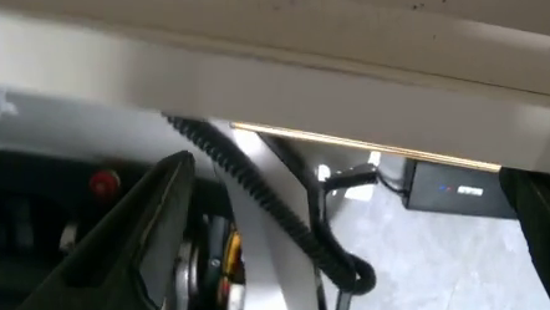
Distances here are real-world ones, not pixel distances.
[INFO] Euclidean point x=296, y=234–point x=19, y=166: 0.344 meters
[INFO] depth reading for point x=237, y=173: 0.483 meters
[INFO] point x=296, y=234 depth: 0.512 meters
